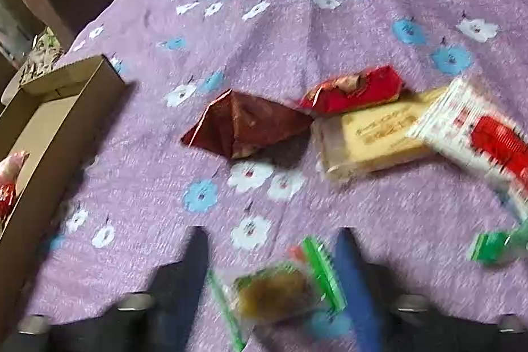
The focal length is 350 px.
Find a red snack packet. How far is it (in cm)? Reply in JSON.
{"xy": [374, 87], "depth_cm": 16.3}
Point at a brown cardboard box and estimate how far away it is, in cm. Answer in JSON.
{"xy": [59, 140], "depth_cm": 24.3}
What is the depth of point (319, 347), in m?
0.120
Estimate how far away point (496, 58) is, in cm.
16.5
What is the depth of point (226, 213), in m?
0.179
